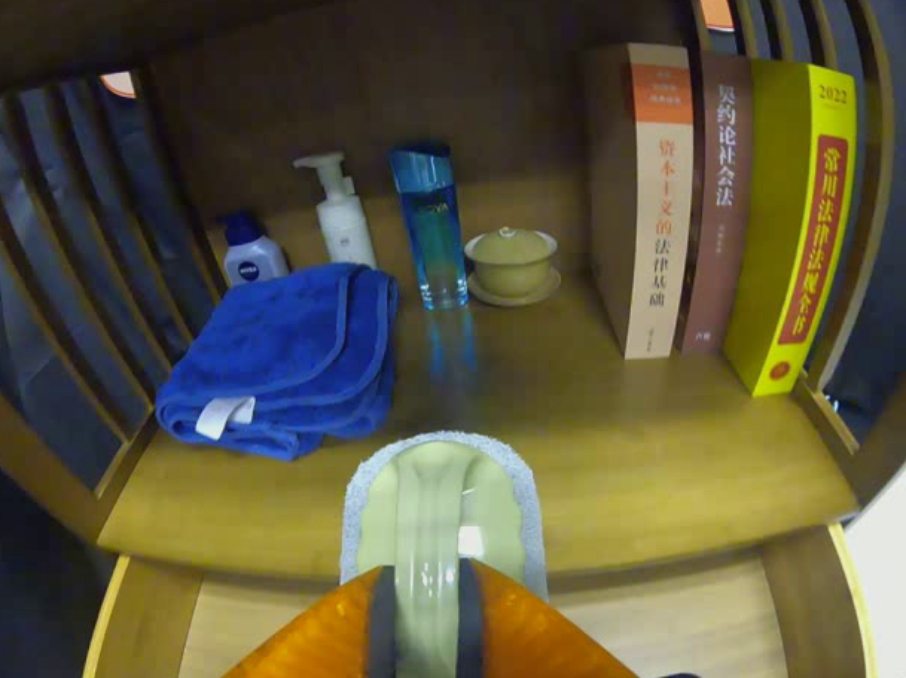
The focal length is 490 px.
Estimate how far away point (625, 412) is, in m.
0.332
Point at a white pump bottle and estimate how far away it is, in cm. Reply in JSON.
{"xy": [342, 214], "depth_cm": 44.3}
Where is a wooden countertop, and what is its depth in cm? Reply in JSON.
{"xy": [644, 457], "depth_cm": 29.7}
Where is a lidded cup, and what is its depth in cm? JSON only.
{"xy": [512, 263], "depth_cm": 41.2}
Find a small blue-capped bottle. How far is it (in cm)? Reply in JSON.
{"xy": [253, 253], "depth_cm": 46.8}
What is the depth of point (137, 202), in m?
0.387
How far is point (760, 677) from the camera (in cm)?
23.3
